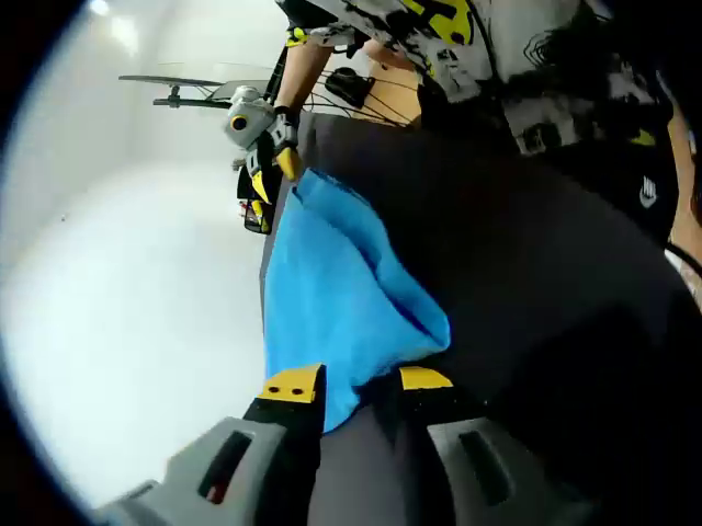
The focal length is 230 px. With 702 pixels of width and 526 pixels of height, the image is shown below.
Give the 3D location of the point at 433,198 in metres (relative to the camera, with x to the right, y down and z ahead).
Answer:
(0.039, -0.032, 0.109)

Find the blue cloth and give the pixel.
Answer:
(340, 296)

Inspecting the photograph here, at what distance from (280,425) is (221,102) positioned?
3.743ft

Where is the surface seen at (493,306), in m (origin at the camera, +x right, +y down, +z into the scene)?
(0.051, 0.016, 0.075)

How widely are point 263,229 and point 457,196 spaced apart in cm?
73.4

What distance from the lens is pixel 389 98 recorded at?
1650 millimetres

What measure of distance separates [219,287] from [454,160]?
3.065 feet

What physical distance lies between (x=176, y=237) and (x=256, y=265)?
471mm

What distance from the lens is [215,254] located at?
945mm

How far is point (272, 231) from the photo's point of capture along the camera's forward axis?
0.702 m

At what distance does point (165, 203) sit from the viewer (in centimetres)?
106.9

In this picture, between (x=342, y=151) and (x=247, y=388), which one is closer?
(x=342, y=151)

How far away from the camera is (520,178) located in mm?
67

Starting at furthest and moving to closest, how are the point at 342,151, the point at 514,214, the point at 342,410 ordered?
the point at 342,151, the point at 342,410, the point at 514,214

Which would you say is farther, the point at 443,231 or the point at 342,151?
the point at 342,151

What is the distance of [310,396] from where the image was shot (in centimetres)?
8.4

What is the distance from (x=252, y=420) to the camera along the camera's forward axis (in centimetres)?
6.3

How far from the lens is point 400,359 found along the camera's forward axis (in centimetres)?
10.5
